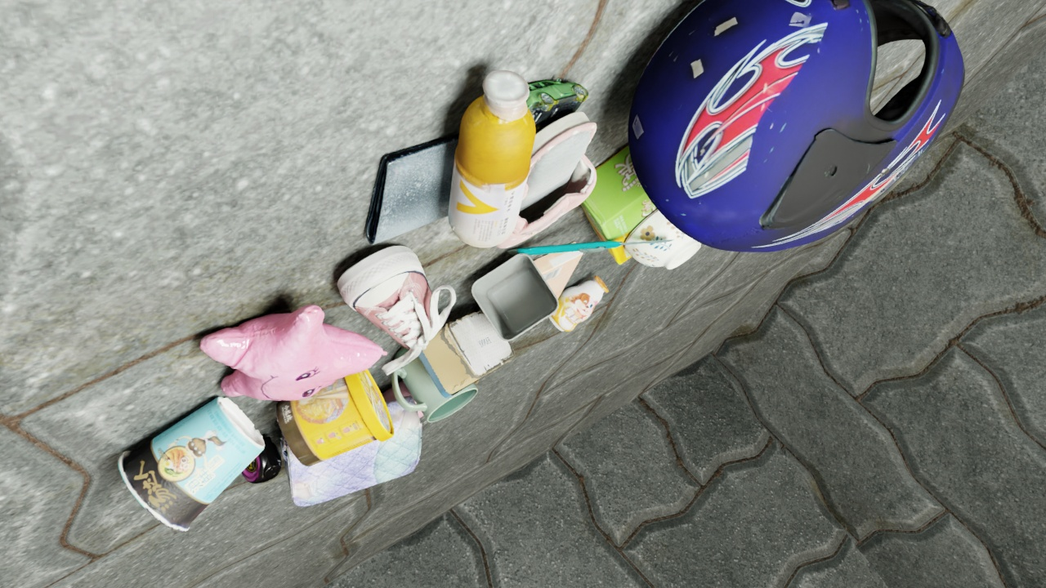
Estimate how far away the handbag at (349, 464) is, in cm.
107.2
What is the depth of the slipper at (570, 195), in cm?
80.3
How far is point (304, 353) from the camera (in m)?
0.73
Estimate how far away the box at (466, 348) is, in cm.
101.3
